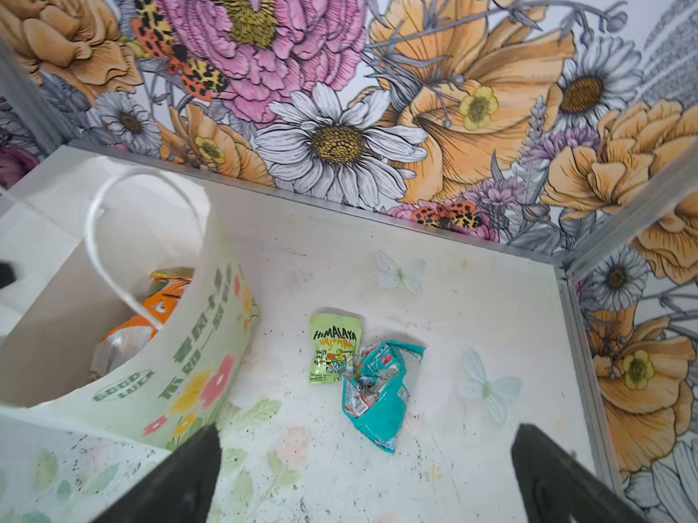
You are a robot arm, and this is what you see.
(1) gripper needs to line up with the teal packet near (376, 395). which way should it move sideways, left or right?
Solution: Right
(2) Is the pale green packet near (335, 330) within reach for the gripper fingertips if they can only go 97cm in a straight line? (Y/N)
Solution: Y
